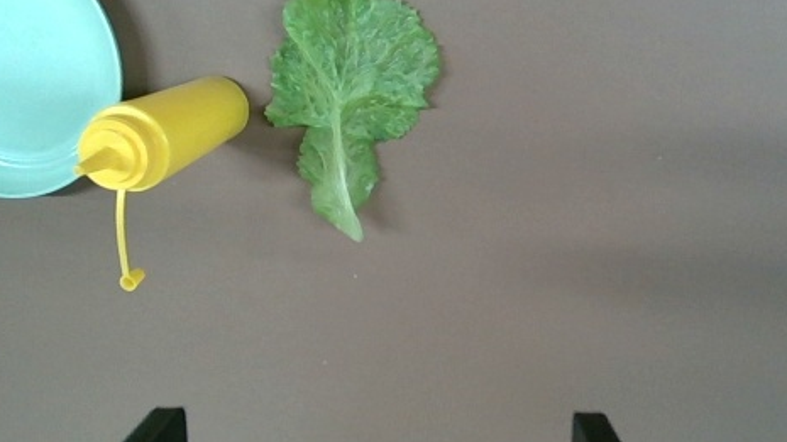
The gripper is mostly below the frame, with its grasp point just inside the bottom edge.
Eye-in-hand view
The lateral and vertical move bringing the gripper in line with the yellow squeeze bottle at <141, 139> is 14 centimetres left and 6 centimetres up.
The forward distance from the fingertips along the approach axis to the yellow squeeze bottle at <141, 139> is 18 centimetres.
